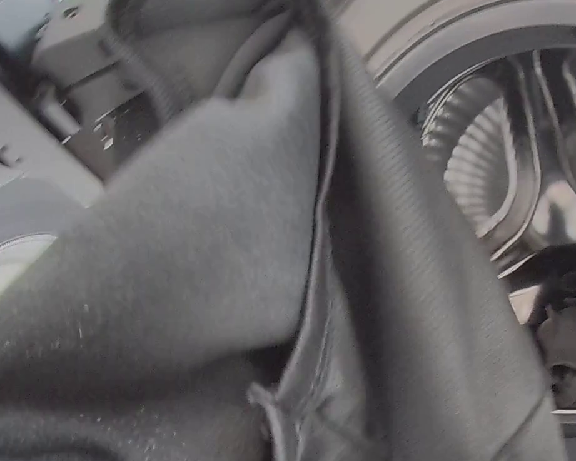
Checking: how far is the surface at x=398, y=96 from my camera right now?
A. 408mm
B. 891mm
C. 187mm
C
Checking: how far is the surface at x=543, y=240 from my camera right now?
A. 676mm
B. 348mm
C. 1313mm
B
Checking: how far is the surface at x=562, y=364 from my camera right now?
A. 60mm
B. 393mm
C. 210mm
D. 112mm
C
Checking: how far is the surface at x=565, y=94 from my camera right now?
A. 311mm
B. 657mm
A
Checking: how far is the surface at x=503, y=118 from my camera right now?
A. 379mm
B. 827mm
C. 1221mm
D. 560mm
A
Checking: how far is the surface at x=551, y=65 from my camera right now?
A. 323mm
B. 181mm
A
